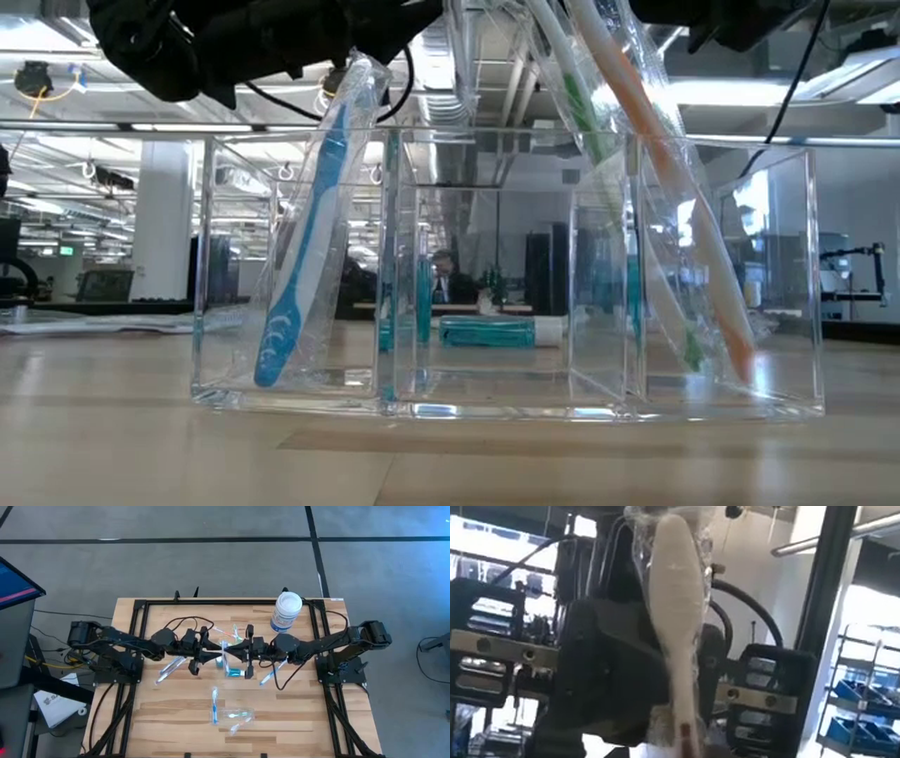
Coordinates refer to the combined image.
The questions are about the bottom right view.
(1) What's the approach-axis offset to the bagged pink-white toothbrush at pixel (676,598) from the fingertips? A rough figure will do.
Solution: 15 mm
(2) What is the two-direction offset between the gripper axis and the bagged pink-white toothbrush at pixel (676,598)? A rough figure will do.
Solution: 2 mm to the right, 41 mm up
